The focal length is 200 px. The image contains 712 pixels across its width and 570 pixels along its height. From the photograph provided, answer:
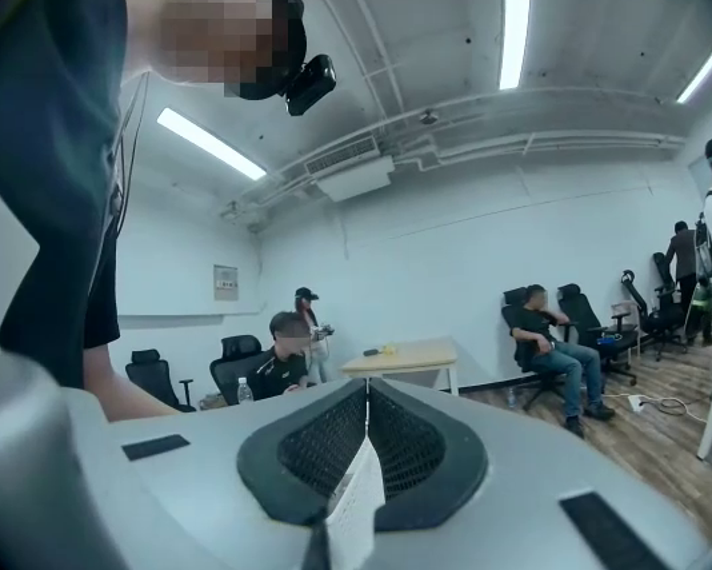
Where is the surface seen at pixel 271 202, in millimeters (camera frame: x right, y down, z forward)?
(-1315, -1268, 2881)

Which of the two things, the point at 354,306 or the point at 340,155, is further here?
the point at 354,306

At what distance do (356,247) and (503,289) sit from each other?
198.6 centimetres

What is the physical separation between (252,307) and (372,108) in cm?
345.4

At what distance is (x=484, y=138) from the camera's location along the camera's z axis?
6.574 ft

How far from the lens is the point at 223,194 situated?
2.621m

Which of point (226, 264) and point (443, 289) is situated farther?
point (226, 264)

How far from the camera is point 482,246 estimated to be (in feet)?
7.164

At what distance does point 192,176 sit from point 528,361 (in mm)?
4510

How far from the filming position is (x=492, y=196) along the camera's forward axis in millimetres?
2145

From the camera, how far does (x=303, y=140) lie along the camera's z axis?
7.420 ft

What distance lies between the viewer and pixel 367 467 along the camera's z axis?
27.0cm

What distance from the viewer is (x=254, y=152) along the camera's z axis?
224.9 centimetres

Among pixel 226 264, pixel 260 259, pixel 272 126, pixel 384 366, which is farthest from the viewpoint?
pixel 260 259

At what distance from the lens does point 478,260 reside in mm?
2198

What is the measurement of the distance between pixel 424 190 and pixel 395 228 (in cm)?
67.9

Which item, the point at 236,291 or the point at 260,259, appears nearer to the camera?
the point at 236,291

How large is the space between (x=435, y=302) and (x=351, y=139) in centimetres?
220.4

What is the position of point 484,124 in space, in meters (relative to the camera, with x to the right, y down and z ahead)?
(1.696, -2.141, 1.969)

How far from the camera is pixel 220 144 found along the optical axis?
144.2 centimetres

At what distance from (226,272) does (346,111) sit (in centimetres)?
286.9

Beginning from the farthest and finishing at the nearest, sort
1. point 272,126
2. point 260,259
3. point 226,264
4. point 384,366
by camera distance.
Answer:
point 260,259 > point 226,264 > point 272,126 > point 384,366

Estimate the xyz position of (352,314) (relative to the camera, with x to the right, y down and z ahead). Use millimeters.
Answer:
(-48, 410, 2802)
